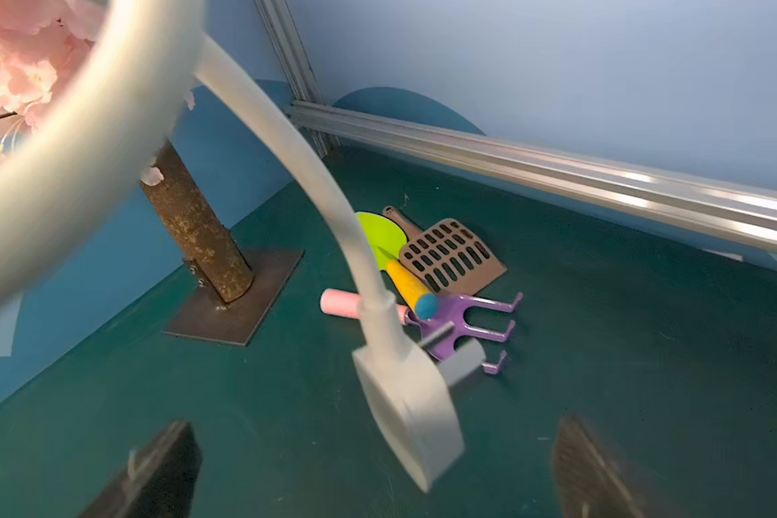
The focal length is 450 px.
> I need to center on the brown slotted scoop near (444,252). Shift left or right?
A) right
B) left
A) right
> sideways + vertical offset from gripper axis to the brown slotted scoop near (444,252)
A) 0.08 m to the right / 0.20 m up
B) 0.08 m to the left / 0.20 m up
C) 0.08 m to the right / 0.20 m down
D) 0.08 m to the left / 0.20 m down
C) 0.08 m to the right / 0.20 m down
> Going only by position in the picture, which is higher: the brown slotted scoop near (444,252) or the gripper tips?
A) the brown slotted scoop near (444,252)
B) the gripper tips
A) the brown slotted scoop near (444,252)
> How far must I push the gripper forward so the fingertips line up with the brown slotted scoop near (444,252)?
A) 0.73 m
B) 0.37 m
B) 0.37 m
